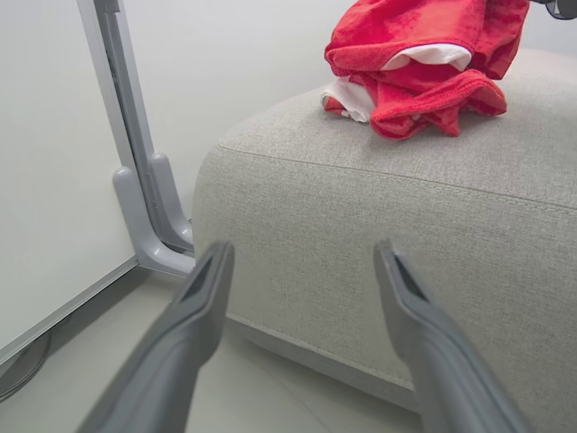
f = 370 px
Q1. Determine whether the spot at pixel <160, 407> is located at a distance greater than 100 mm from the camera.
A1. Nope

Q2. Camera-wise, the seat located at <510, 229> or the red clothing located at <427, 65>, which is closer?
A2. The seat

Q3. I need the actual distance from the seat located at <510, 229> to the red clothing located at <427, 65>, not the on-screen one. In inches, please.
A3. 6.2 in

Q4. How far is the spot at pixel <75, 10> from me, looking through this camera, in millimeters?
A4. 508 mm

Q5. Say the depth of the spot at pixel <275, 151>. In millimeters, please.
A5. 381 mm

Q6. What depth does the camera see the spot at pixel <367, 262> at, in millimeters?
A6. 324 mm

